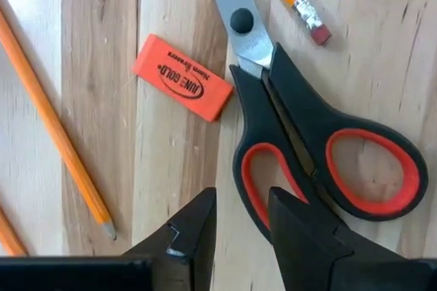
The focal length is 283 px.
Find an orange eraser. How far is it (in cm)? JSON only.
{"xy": [183, 77], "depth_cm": 12.9}
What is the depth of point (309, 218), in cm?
7.8
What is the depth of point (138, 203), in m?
0.152
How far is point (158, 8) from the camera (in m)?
0.135
